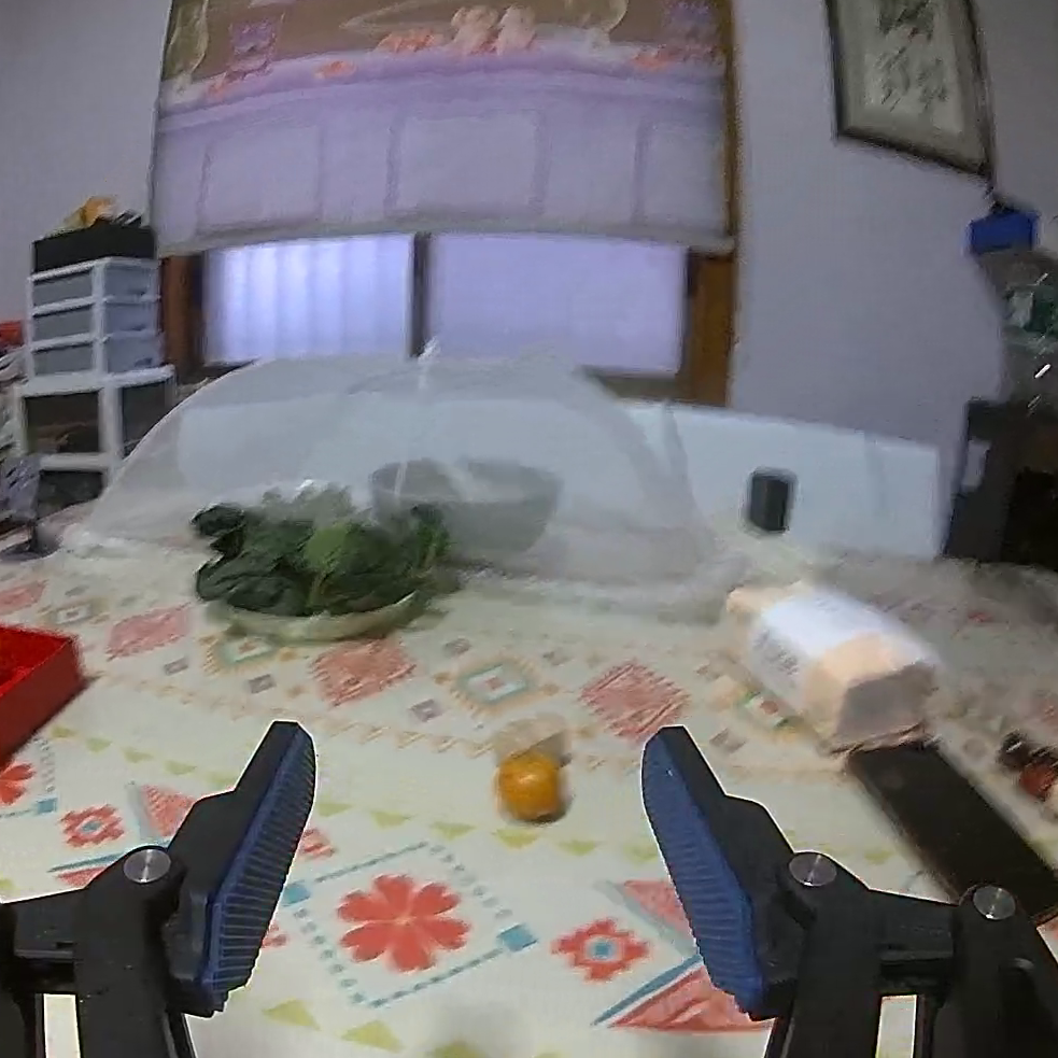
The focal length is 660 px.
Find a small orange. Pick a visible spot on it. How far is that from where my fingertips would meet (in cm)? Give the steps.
Where the fingertips would meet: pixel (479, 746), depth ≈ 12.9 cm
Small orange: pixel (530, 779), depth ≈ 28.9 cm
Ahead = object depth − fingertip depth = 28.9 − 12.9 = 16.0 cm
Right of the fingertips ≈ 2.4 cm
Down from the fingertips ≈ 6.2 cm
Distance = √(ahead² + right² + down²) = √(16.0² + 2.4² + 6.2²) = 17.3 cm
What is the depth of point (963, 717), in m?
0.367
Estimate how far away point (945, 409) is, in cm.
131.4
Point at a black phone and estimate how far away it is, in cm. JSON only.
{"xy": [967, 843], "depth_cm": 24.0}
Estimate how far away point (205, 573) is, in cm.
50.8
